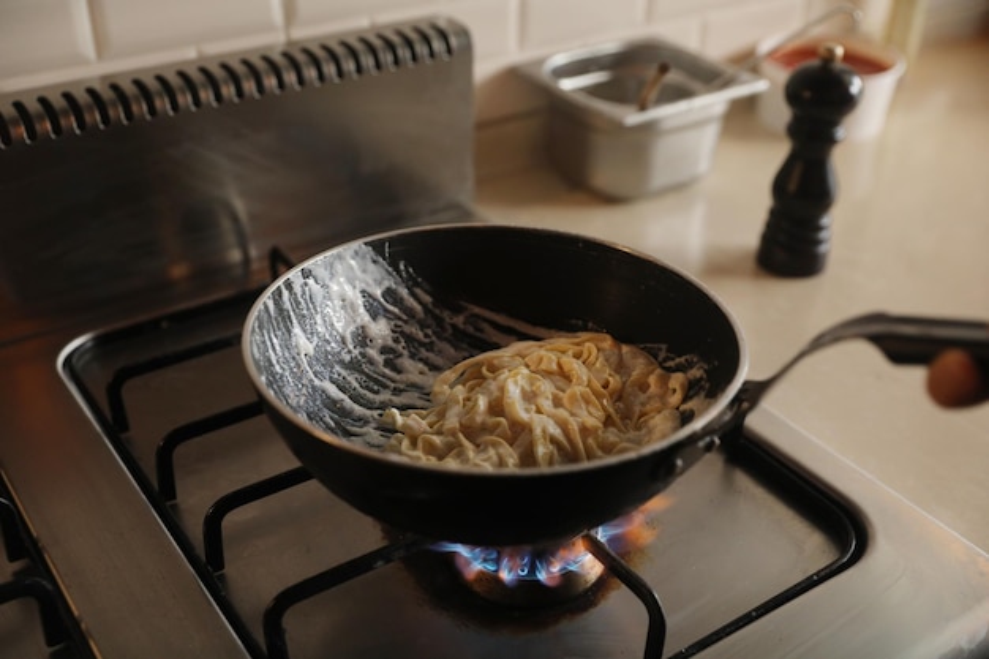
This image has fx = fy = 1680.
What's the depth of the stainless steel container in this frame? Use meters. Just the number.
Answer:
1.26
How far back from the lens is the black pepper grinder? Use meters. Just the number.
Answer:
1.19
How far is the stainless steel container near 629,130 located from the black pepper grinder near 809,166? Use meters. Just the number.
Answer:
0.15
